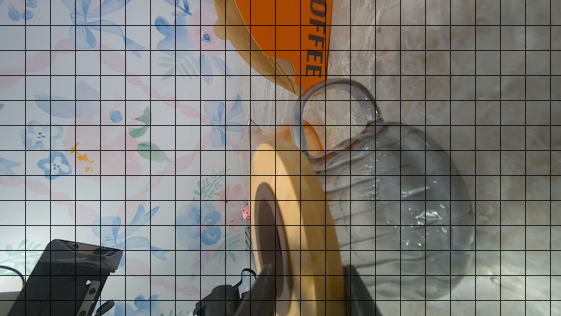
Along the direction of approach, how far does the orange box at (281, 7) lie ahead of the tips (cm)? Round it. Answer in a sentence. The along-axis distance from the fingertips to the orange box at (281, 7) works out to 18 cm.
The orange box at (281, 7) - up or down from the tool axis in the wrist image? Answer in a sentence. In the wrist camera image, pointing straight at the orange box at (281, 7) requires the gripper to move up.
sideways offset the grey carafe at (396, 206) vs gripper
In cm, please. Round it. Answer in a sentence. The lateral shift required before the jaws line up with the grey carafe at (396, 206) is 5 cm to the right.
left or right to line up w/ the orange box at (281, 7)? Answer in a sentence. To line up with the orange box at (281, 7), the gripper must shift left.
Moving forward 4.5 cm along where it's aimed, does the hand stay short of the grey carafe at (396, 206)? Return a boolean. False
